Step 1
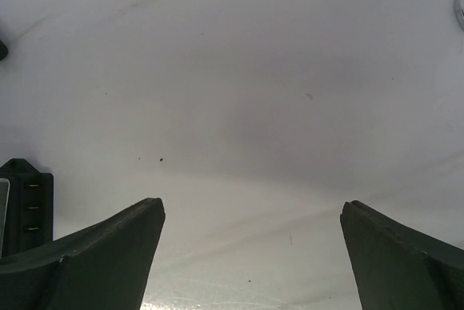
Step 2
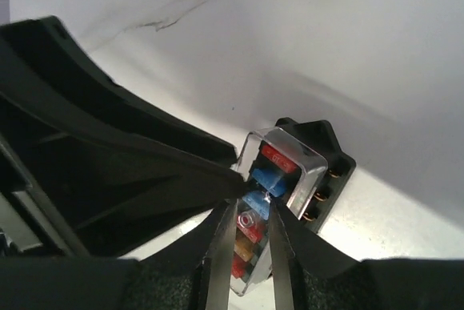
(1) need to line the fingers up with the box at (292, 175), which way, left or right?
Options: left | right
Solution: right
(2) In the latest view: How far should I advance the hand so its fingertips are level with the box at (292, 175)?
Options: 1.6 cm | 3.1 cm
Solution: 1.6 cm
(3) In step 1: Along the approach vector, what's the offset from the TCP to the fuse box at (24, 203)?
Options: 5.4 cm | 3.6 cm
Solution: 3.6 cm
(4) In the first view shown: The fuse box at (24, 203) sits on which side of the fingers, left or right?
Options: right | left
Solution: left
